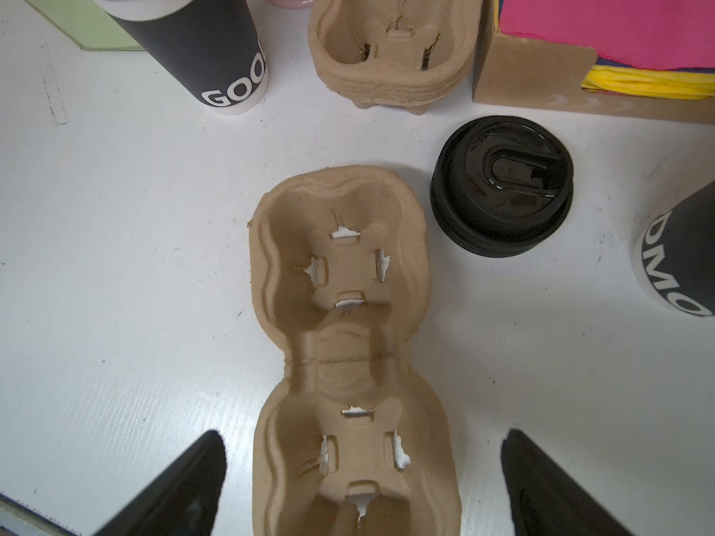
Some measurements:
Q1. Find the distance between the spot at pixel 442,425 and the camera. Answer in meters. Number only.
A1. 0.167

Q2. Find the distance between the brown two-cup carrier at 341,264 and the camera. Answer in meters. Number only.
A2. 0.233

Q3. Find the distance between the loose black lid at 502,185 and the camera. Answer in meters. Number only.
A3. 0.199

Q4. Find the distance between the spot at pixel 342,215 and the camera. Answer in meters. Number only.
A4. 0.215

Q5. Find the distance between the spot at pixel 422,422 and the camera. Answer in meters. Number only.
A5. 0.166

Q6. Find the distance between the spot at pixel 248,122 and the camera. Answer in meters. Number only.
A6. 0.269

